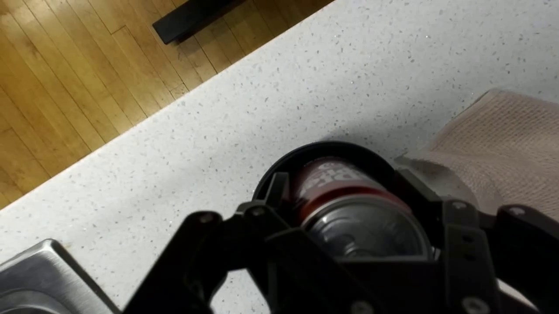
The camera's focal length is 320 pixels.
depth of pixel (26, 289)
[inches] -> around 11.4 inches
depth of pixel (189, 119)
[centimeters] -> around 27.7 centimeters
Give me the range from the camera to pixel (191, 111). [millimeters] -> around 276 millimeters
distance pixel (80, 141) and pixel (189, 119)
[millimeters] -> around 1154 millimeters
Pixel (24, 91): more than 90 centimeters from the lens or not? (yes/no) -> yes
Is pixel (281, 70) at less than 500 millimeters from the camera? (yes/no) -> yes
